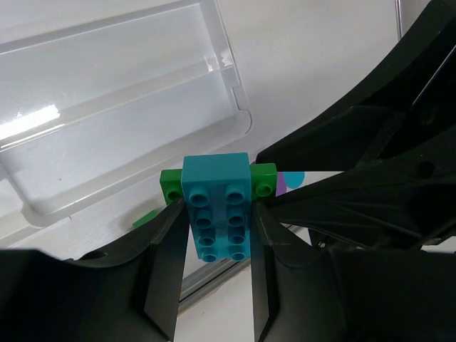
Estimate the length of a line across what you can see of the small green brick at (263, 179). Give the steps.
True size ~ 2.0 cm
Edges: (263, 164), (265, 200)
Apparent size = sqrt((265 - 263)**2 + (200 - 164)**2) = 36 px
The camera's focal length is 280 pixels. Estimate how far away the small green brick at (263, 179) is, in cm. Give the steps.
Distance from the camera = focal length * true size / apparent size = 280 * 2.0 / 36 = 15.6 cm
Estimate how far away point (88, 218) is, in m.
0.320
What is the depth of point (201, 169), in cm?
13.1
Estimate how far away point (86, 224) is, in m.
0.320
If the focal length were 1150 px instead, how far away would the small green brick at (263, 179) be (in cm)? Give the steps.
Distance from the camera = focal length * true size / apparent size = 1150 * 2.0 / 36 = 63.9 cm
